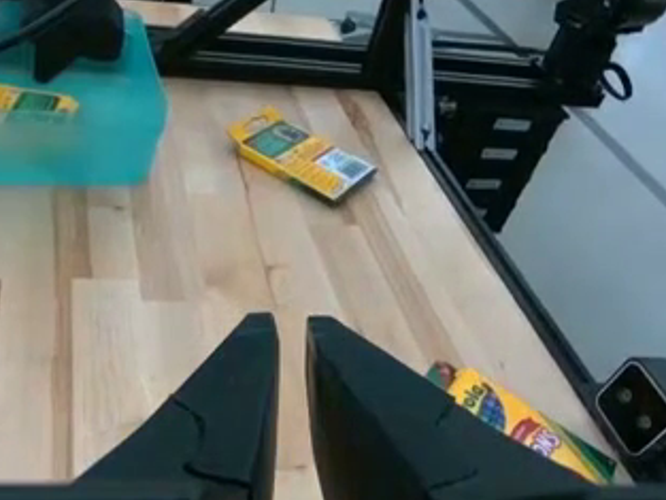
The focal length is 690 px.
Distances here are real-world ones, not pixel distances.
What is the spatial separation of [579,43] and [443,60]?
5.83 inches

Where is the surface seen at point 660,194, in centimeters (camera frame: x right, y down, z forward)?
(111.9, -19.7, 256.7)

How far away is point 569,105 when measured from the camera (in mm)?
833

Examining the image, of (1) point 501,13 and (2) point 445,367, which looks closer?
(2) point 445,367

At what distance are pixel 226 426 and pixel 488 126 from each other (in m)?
0.773

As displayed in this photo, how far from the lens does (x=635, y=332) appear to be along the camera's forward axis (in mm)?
1932

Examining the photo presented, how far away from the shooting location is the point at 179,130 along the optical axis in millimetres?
586

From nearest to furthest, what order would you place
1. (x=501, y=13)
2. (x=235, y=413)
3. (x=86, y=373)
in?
(x=235, y=413)
(x=86, y=373)
(x=501, y=13)

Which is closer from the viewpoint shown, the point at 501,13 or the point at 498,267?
the point at 498,267

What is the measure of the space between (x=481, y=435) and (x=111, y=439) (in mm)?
320

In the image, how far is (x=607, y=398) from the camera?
0.448 meters

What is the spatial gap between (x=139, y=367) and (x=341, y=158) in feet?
0.904

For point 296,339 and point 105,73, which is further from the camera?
point 105,73

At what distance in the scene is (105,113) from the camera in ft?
1.567

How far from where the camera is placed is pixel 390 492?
0.227ft

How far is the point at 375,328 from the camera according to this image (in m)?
0.471

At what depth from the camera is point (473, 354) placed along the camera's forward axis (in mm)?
477

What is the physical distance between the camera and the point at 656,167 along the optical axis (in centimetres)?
271.8

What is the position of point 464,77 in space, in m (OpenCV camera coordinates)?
(0.139, -0.188, 0.768)

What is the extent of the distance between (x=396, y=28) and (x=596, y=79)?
266 millimetres

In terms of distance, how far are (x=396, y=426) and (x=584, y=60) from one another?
0.813 m

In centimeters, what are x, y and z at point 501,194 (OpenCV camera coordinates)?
(20.1, -6.9, 88.2)

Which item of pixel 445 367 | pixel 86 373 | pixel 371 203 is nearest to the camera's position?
pixel 86 373
